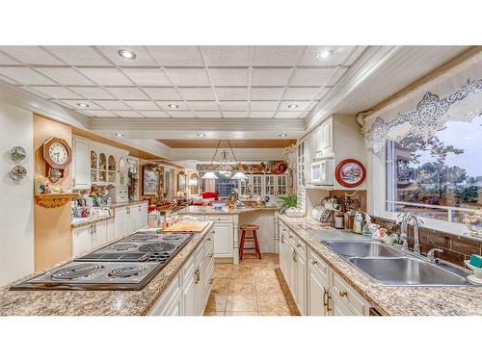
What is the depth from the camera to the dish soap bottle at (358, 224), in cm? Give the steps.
Edge pixels: (360, 211), (358, 233)
True size across the view ≈ 23.0 cm
Size in pixels = √((360 − 358)² + (233 − 211)²) = 22 px
Focal length ≈ 240 px
Distance = focal length × true size ÷ size in pixels = 240 × 23.0 ÷ 22 = 250.9 cm
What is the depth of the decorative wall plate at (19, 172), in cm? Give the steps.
Edge pixels: (9, 172), (27, 172)
True size across the view ≈ 19.1 cm
Size in pixels = 27 − 9 = 18 px
Distance = focal length × true size ÷ size in pixels = 240 × 19.1 ÷ 18 = 254.7 cm
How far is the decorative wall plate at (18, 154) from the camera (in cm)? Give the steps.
Edge pixels: (9, 154), (26, 154)
True size across the view ≈ 18.4 cm
Size in pixels = 26 − 9 = 17 px
Distance = focal length × true size ÷ size in pixels = 240 × 18.4 ÷ 17 = 259.8 cm
